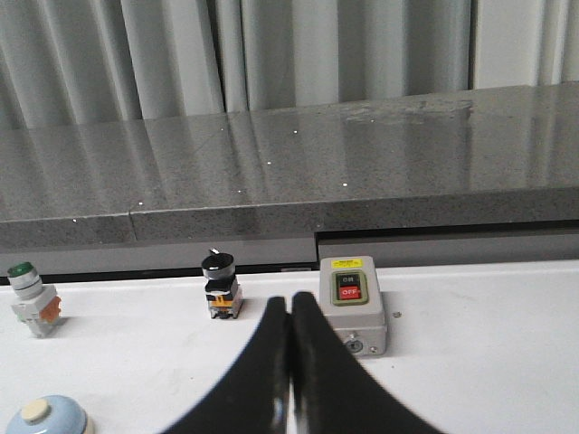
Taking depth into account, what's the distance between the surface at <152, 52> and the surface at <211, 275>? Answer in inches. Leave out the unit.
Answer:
32.8
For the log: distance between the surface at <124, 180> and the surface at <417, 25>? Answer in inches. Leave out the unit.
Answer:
30.4
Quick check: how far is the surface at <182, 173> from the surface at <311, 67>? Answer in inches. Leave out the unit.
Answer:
22.8
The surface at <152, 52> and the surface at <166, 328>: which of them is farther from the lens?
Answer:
surface at <152, 52>
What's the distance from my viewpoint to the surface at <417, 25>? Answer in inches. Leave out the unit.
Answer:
41.5
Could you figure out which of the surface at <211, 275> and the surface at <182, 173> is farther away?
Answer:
surface at <182, 173>
